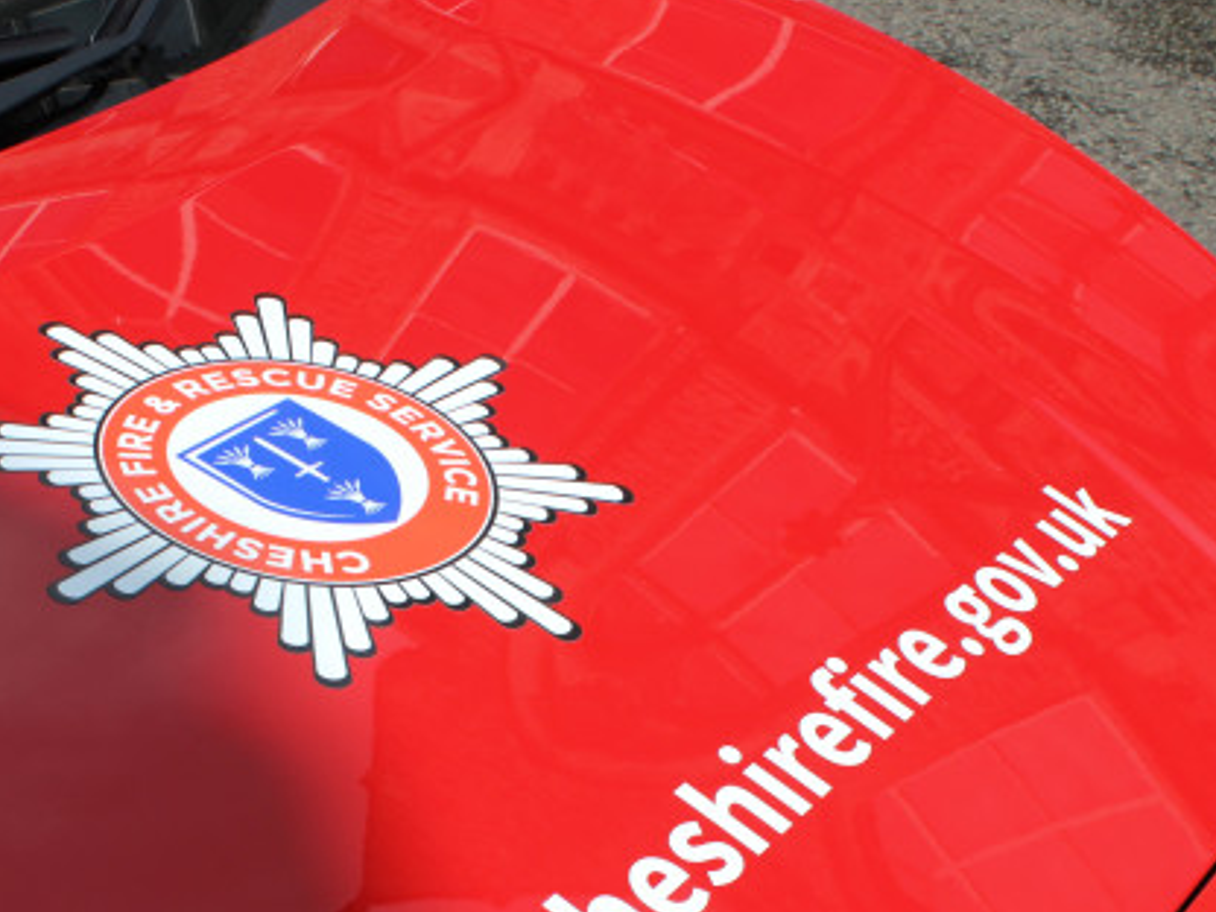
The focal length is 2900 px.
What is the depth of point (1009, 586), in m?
1.470
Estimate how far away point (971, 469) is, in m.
1.546
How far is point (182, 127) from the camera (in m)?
1.635
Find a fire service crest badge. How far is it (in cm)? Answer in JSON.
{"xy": [293, 483], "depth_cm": 142.2}
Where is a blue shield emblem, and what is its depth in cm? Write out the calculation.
Location: (302, 466)
Endpoints: (179, 451), (399, 492)
Size in pixels = √((399 − 179)² + (492 − 451)²) = 224 px
Physical size ≈ 11.0 cm
Depth = focal length × physical size ÷ size in pixels = 2900 × 11.0 ÷ 224 = 142.4 cm
